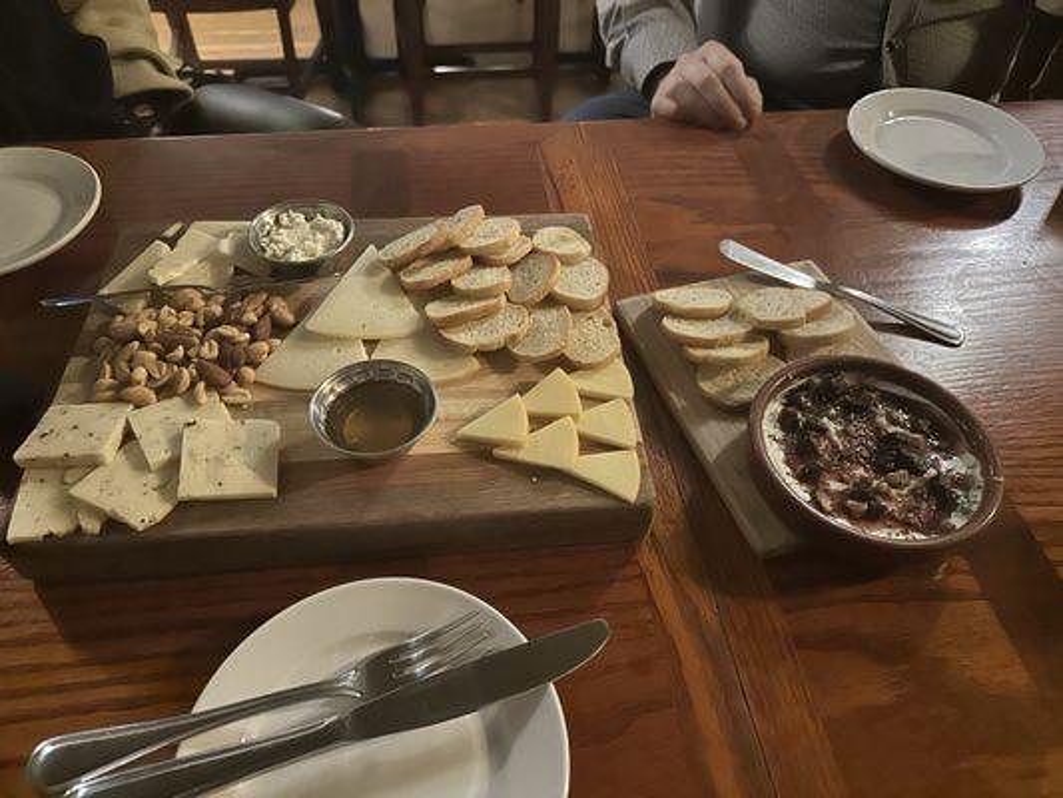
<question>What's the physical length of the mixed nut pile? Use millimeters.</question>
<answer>about 119 millimetres</answer>
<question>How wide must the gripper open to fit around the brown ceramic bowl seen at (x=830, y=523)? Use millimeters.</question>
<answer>about 135 millimetres</answer>
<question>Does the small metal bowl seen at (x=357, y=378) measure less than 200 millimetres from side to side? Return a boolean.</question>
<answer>true</answer>
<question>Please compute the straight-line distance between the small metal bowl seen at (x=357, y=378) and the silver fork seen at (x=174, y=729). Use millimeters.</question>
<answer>about 226 millimetres</answer>
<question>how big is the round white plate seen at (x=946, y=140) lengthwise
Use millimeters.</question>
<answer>about 150 millimetres</answer>
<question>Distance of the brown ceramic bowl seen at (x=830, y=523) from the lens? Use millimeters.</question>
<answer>about 618 millimetres</answer>
